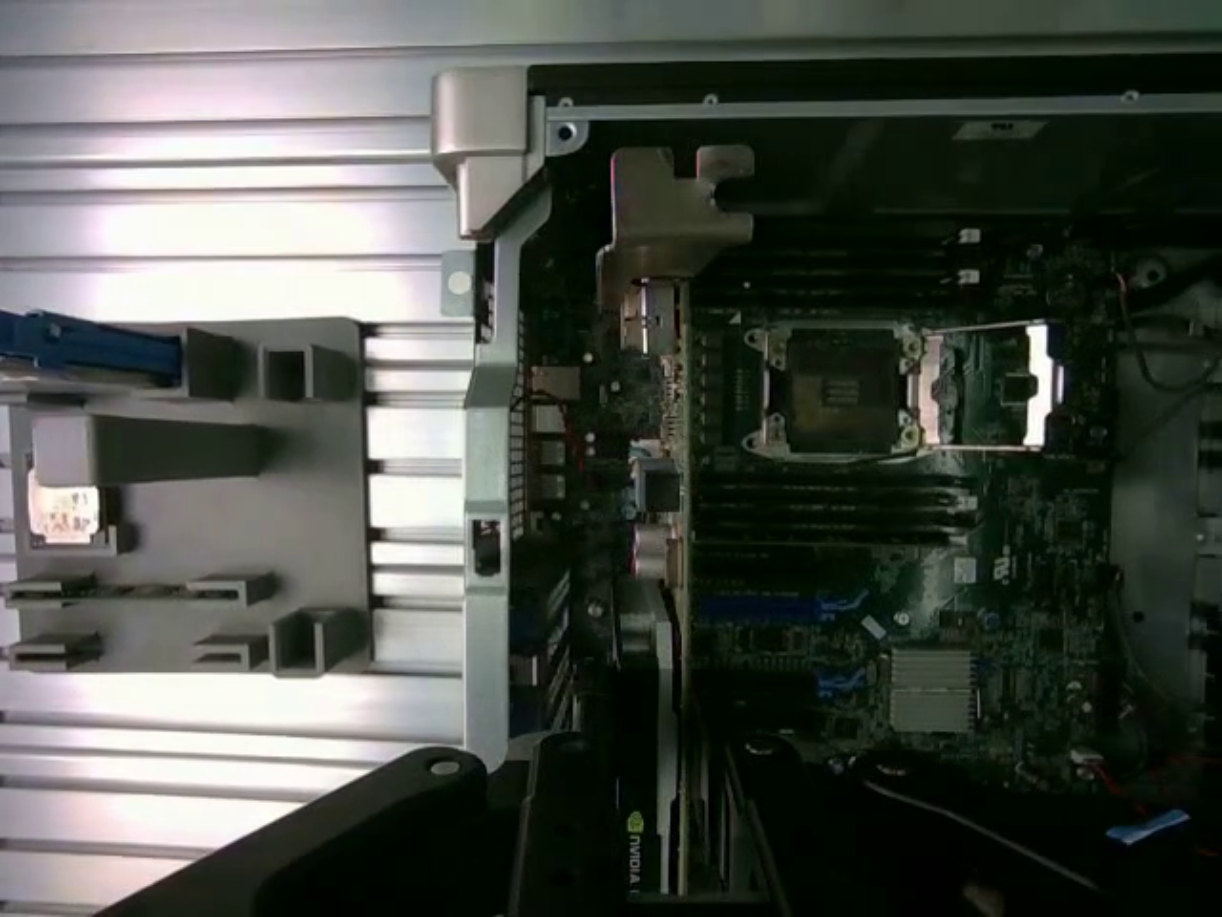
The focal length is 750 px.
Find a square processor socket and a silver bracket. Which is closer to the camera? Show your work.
Square processor socket: at (837, 381), depth ≈ 40.1 cm
Silver bracket: at (485, 119), depth ≈ 26.1 cm
Depths: 26.1 < 40.1
Answer: silver bracket
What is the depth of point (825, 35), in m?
0.408
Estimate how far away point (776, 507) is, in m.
0.406
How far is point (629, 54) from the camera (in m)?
0.418
